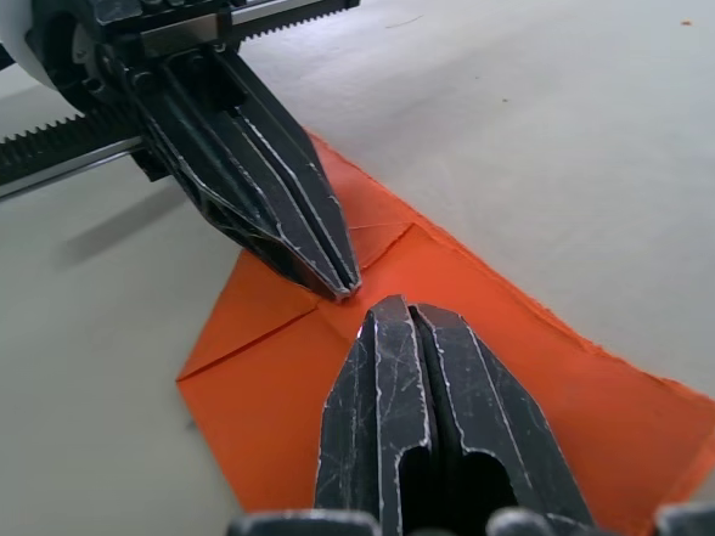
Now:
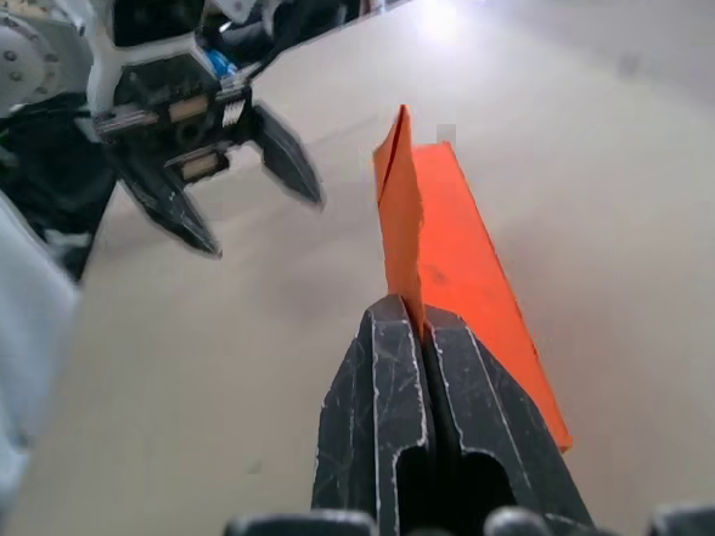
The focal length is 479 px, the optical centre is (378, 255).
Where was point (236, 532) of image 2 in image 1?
on the gripper
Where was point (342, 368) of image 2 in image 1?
on the gripper
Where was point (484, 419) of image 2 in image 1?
on the gripper
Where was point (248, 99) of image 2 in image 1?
moved
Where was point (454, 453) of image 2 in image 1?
on the gripper
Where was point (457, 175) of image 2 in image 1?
moved
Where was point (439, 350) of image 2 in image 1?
on the gripper
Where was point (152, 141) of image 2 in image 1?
moved
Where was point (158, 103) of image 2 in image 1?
moved
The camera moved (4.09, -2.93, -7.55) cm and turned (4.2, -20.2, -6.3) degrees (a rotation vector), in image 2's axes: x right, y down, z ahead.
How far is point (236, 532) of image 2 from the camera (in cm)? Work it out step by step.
In image 1: it moves with the camera, so can't triangulate
Estimated depth ≈ 4.8 cm
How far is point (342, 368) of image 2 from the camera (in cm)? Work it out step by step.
In image 1: it moves with the camera, so can't triangulate
Estimated depth ≈ 7.3 cm
